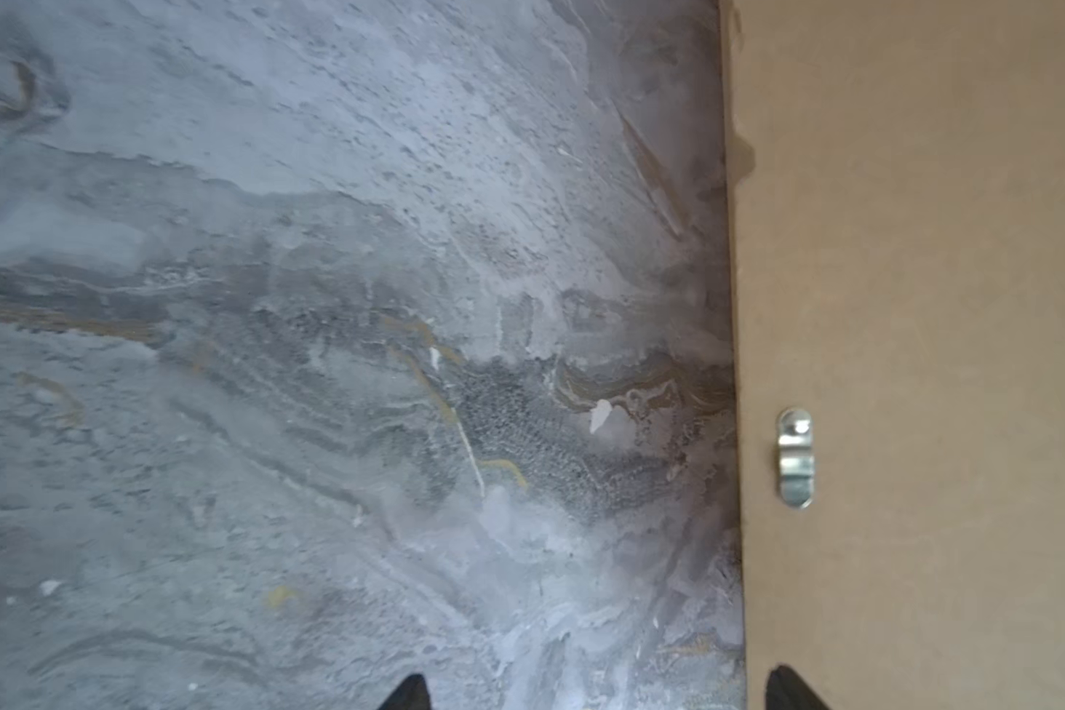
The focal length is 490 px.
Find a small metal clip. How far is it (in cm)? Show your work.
Location: (794, 458)
Edges: (793, 409), (797, 508)
Span in pixels = √((797 - 793)² + (508 - 409)²) = 99 px
Actual span ≈ 2.3 cm
Depth = focal length · actual span / span in pixels = 490 · 2.3 / 99 = 11.4 cm
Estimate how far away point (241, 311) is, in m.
0.143
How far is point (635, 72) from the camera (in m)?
0.199
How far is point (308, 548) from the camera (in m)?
0.147
